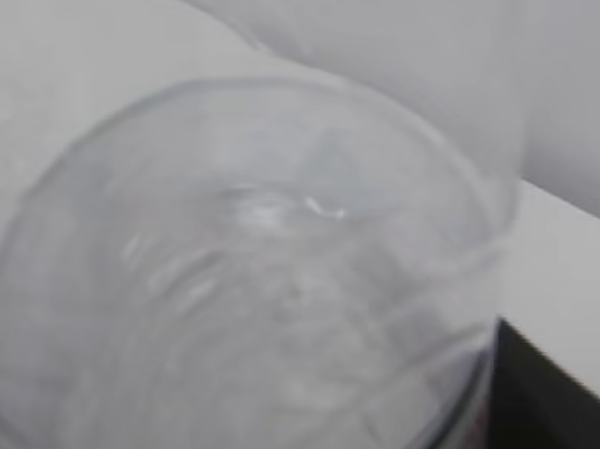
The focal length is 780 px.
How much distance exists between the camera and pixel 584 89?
13.04 inches

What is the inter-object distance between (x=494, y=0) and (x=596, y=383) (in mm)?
158

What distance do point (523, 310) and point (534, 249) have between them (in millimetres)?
33

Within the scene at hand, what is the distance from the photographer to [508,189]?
355 millimetres

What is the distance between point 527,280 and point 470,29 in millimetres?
112

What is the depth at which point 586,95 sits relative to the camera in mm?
333

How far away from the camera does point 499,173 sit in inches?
14.14

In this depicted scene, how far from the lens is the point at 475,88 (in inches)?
14.16

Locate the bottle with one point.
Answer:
(237,292)

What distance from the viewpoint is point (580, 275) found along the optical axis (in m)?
0.326

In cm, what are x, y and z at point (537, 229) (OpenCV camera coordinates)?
(10.2, 0.2, 34.0)

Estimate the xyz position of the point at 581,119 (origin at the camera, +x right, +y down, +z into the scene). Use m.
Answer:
(0.122, -0.046, 0.342)

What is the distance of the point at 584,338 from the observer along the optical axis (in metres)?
0.305

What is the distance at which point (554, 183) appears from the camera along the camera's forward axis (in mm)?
371
